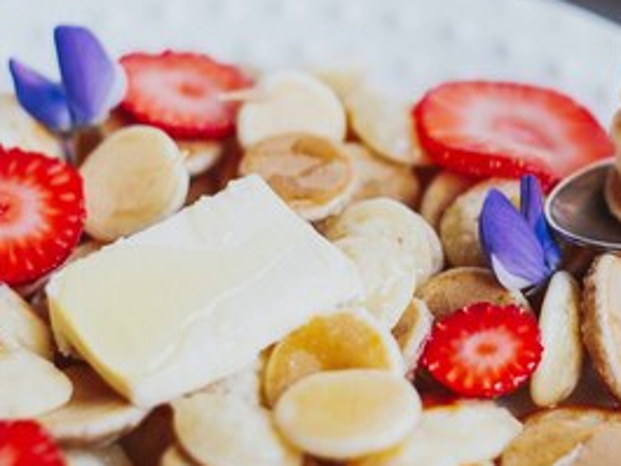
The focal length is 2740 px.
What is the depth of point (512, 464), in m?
0.414
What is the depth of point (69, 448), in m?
0.408
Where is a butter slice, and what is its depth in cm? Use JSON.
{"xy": [198, 293], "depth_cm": 42.0}
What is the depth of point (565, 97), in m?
0.475
